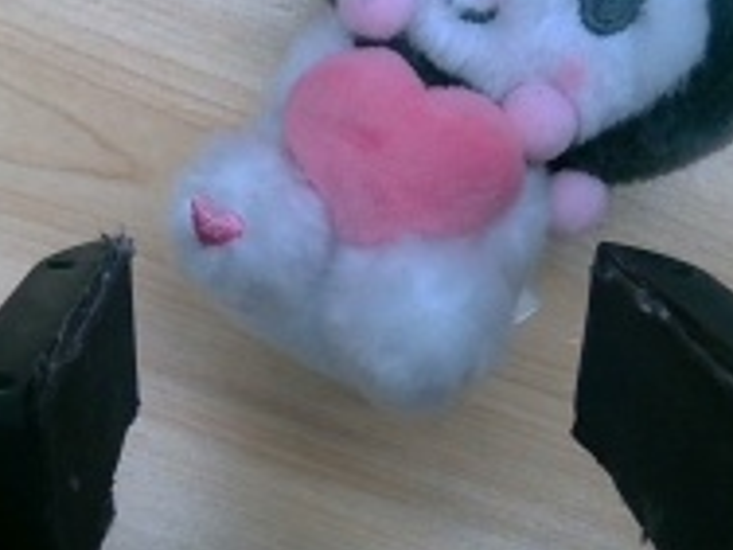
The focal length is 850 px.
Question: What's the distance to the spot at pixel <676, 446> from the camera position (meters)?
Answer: Around 0.085 m.

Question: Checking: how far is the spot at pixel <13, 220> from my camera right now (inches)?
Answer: Maybe 5.9 in.

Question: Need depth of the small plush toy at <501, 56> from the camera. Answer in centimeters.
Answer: The small plush toy at <501, 56> sits about 11.7 cm away.

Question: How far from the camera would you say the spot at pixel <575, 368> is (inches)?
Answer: Looks like 6.3 in.

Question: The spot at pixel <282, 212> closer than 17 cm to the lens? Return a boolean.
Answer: true

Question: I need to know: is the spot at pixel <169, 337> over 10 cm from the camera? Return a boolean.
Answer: true

